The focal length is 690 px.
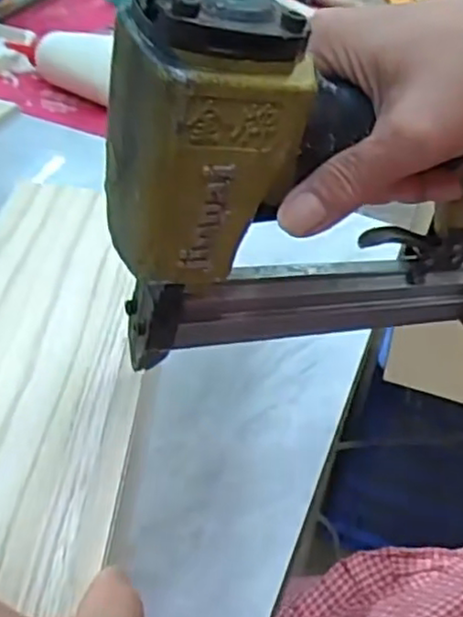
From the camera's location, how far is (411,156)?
0.808 ft

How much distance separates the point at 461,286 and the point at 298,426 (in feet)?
0.396

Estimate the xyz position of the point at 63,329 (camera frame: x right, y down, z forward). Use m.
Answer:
(-0.083, 0.010, 0.348)

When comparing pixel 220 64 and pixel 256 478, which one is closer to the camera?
pixel 220 64

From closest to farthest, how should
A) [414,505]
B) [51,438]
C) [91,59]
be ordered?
[51,438] < [91,59] < [414,505]

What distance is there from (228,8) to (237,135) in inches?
1.52

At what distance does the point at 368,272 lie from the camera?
1.117 feet

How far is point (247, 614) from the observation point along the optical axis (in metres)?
0.315

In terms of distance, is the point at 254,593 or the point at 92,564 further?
the point at 254,593

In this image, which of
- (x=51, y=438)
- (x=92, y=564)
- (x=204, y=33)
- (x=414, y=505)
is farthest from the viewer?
(x=414, y=505)

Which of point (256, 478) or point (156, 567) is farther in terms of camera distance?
point (256, 478)

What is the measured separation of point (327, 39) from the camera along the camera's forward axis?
0.841 feet

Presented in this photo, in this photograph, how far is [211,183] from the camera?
0.233 meters

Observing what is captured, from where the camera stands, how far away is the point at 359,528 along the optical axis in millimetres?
1065

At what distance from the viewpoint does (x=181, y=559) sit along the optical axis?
0.334 meters

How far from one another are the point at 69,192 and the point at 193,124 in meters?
0.219

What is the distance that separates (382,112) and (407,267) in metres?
0.114

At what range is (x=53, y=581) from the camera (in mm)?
257

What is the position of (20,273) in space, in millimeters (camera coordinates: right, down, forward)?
(-113, -19, 379)

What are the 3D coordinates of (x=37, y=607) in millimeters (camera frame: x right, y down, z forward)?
(-67, 104, 248)

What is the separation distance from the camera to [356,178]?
253 millimetres

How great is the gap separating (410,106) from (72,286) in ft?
0.663

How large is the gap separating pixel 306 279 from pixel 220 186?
101mm
